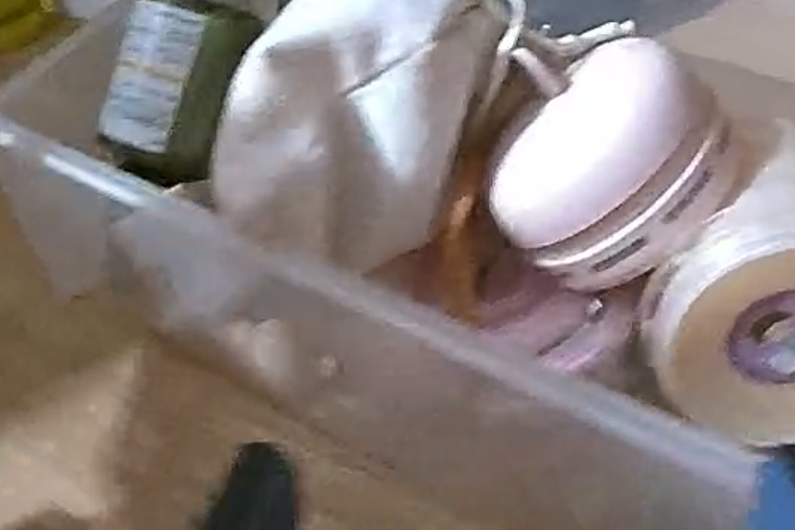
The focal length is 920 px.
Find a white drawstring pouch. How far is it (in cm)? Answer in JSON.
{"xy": [352, 104], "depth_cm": 19.9}
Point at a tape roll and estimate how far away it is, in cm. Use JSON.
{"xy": [788, 325], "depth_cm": 20.4}
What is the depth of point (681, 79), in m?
0.20
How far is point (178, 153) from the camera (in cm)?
25.2
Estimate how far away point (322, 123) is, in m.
0.20
